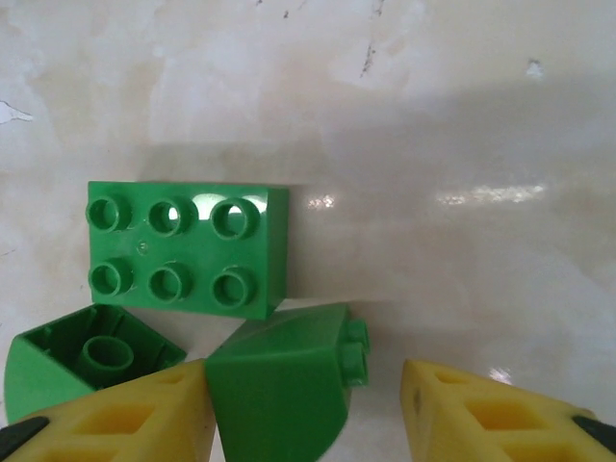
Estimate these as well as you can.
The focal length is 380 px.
How much is the width of the green six-stud brick?
=> Approximately 1.2 in.
Measure longest side of the green six-stud brick.
=> I'd guess 2.0 in.
Quick check: how far is the curved green lego seen at (279, 385) from the green six-stud brick seen at (183, 250)?
=> roughly 1.5 in
